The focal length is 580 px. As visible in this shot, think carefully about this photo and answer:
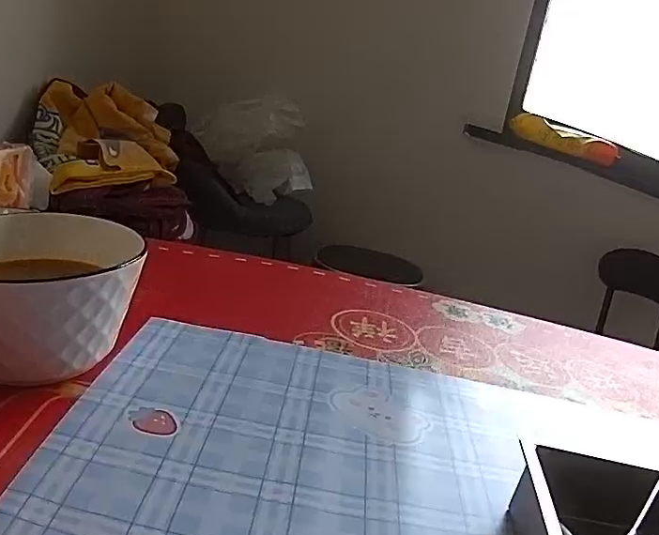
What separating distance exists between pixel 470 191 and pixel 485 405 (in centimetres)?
95.3

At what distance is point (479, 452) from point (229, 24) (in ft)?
3.76

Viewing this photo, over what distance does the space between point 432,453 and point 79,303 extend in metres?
0.21

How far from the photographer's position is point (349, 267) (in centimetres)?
116.1

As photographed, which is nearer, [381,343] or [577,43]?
[381,343]

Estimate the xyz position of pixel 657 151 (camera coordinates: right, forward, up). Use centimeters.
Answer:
(85.4, 135.6, 35.4)

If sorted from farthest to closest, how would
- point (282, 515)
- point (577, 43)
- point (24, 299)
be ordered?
point (577, 43)
point (24, 299)
point (282, 515)

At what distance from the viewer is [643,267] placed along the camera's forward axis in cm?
121.0

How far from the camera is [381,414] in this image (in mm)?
344

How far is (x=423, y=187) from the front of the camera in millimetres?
1278

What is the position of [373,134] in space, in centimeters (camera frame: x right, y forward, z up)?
(9.1, 125.8, 29.6)

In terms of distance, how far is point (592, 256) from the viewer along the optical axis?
1.29m

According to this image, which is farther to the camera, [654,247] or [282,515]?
[654,247]

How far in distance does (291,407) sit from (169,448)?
0.277 ft

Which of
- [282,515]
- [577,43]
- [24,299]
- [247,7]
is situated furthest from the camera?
[577,43]

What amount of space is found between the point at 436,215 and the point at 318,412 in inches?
39.73

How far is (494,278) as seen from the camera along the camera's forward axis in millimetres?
1316

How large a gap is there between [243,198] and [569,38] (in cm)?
91.6

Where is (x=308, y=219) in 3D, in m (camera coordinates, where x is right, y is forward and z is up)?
(-0.043, 1.177, 0.099)

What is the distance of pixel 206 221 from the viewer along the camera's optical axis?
99.0 cm

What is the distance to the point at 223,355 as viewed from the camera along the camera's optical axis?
1.261ft

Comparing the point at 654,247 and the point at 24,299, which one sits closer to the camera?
the point at 24,299

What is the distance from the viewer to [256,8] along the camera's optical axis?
3.930ft
